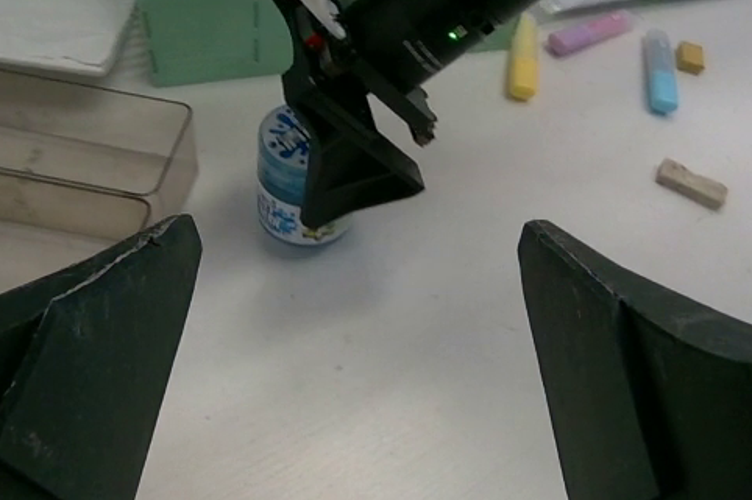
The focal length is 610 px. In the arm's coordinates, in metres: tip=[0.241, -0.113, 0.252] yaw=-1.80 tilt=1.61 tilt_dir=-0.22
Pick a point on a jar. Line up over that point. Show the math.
Jar: at (292, 192)
Going straight down, the gripper lands at: (305, 485)
Error right in the picture ~ -0.024 m
Error up in the picture ~ 0.148 m
Picture right, in the arm's axes = (cos(yaw), sin(yaw)) = (cos(-1.80), sin(-1.80)) = (-0.227, -0.974)
Picture up, in the arm's axes = (-sin(yaw), cos(yaw)) = (0.974, -0.227)
Move = error right * picture right + error up * picture up = -0.024 * (-0.227, -0.974) + 0.148 * (0.974, -0.227) = (0.150, -0.010) m
Target = tip + move = (0.241, -0.113) + (0.150, -0.010) = (0.391, -0.123) m
Distance to move = sqrt(0.150**2 + (-0.010)**2) = 0.150 m
Already lined up (within 0.02 m)? 0.150 >= 0.02, so no
